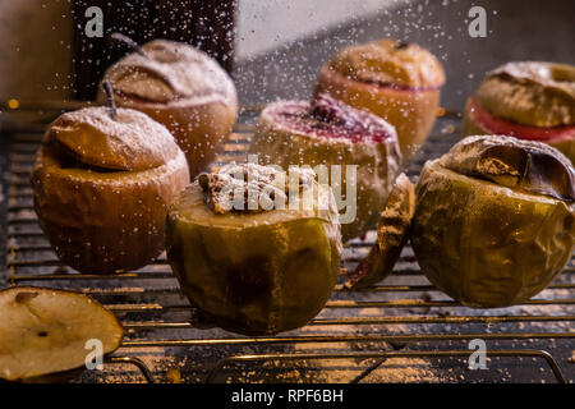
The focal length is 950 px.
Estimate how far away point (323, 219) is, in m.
0.40
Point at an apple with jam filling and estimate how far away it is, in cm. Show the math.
Position in the image: (334, 147)
Opposite edges: (267, 106), (389, 191)
Size in the image = √((389 − 267)² + (191 − 106)²) = 149 px
Actual size ≈ 7.5 cm
Distance = focal length × actual size ÷ size in the image = 950 × 7.5 ÷ 149 = 47.8 cm
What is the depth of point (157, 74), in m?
0.51
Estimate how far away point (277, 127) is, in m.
0.48
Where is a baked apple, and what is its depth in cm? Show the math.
Position in the image: (256, 247)
Opposite edges: (170, 207), (334, 284)
Size in the image = √((334 − 170)² + (284 − 207)²) = 181 px
Actual size ≈ 7.5 cm
Distance = focal length × actual size ÷ size in the image = 950 × 7.5 ÷ 181 = 39.4 cm
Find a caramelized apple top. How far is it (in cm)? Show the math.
Position in the image: (110, 139)
Opposite edges: (46, 133), (179, 148)
Size in the image = √((179 − 46)² + (148 − 133)²) = 134 px
Actual size ≈ 6.1 cm
Distance = focal length × actual size ÷ size in the image = 950 × 6.1 ÷ 134 = 43.2 cm
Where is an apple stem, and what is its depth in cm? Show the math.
Position in the image: (110, 99)
Opposite edges: (106, 79), (114, 119)
Size in the image = √((114 − 106)² + (119 − 79)²) = 41 px
Actual size ≈ 1.9 cm
Distance = focal length × actual size ÷ size in the image = 950 × 1.9 ÷ 41 = 44.0 cm
